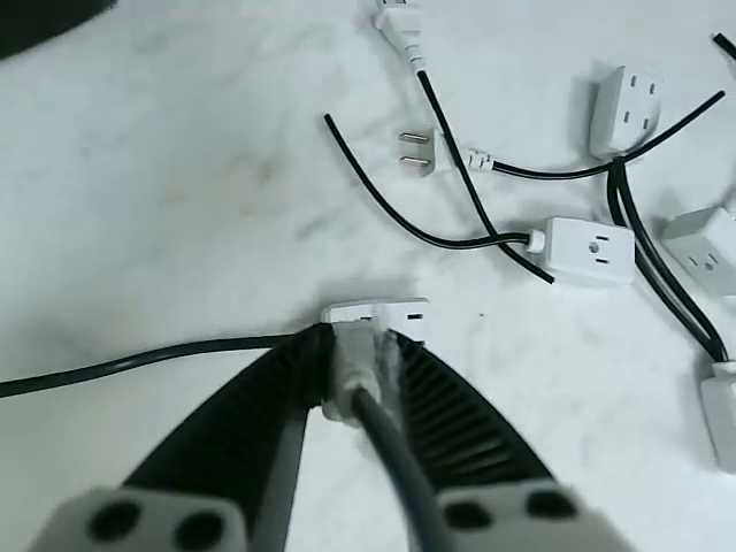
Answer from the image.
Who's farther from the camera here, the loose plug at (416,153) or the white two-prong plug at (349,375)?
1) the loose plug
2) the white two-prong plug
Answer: 1
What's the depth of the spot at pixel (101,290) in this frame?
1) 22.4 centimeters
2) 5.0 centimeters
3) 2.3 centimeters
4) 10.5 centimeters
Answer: 1
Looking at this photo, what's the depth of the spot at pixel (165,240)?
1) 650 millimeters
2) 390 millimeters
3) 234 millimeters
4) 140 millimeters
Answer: 3
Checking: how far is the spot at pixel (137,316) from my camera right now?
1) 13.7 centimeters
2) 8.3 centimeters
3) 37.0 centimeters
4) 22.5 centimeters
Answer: 4
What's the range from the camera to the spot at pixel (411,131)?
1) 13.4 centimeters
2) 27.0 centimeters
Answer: 2
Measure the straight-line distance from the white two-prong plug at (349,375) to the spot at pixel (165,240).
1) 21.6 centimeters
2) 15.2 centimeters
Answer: 2
